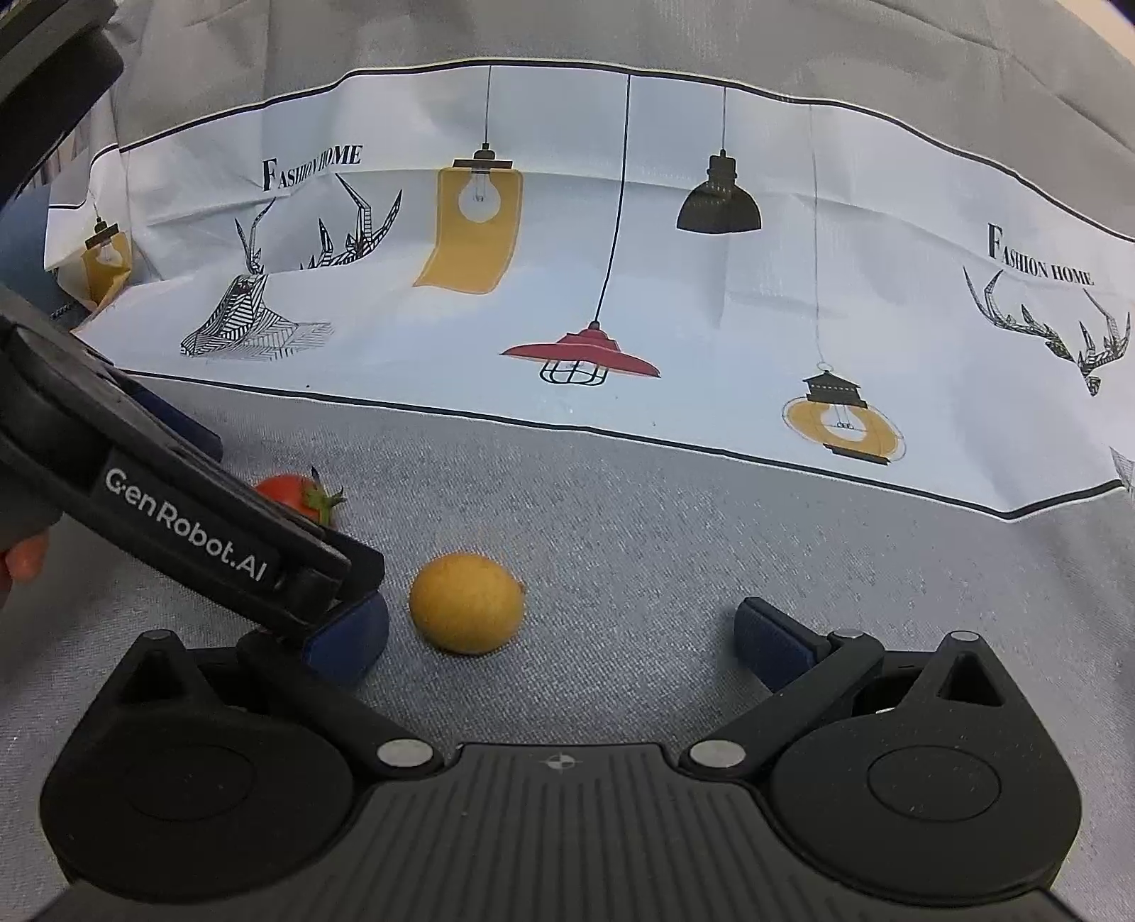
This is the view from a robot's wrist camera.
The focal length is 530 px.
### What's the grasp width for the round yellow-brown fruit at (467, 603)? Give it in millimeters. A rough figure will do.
It measures about 30 mm.

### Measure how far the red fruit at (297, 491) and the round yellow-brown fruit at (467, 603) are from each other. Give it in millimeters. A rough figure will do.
I get 74 mm.

